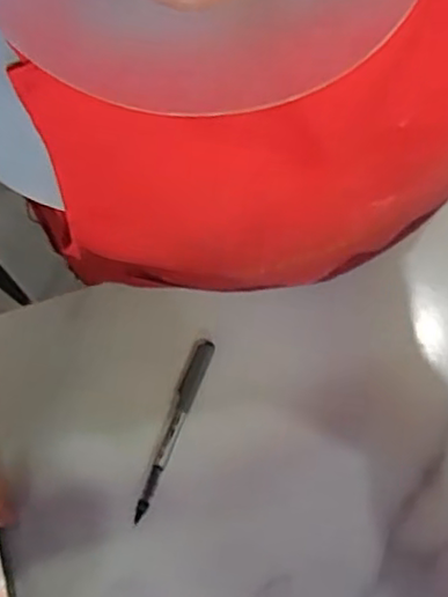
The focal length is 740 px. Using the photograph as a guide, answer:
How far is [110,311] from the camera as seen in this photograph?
0.625 meters

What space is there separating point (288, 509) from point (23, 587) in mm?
204

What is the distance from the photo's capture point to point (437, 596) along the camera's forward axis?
555mm

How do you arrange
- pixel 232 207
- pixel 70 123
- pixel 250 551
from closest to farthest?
1. pixel 70 123
2. pixel 232 207
3. pixel 250 551

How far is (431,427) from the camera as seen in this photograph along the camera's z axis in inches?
23.06

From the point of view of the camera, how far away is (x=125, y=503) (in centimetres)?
58.3

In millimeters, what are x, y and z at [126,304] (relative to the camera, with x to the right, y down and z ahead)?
(-82, 5, 626)

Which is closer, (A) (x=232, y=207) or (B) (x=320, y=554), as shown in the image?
(A) (x=232, y=207)

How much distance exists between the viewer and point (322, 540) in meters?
0.577

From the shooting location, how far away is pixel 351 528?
0.578 metres

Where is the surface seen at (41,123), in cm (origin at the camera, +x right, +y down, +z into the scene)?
(-8.2, -7.8, 32.3)

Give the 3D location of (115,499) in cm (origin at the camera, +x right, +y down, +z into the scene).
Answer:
(-8.4, 15.4, 58.4)

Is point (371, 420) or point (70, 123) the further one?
point (371, 420)

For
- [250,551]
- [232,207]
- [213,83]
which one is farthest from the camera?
[250,551]

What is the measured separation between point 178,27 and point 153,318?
45.6 centimetres

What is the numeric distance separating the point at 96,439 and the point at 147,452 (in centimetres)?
4.3

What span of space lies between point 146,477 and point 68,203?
0.938ft

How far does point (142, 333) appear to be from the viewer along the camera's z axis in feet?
2.037

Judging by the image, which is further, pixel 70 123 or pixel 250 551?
pixel 250 551

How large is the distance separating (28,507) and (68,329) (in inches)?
5.56

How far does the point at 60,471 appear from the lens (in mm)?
587

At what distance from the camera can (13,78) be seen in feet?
0.970

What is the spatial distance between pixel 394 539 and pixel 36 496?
0.272 m
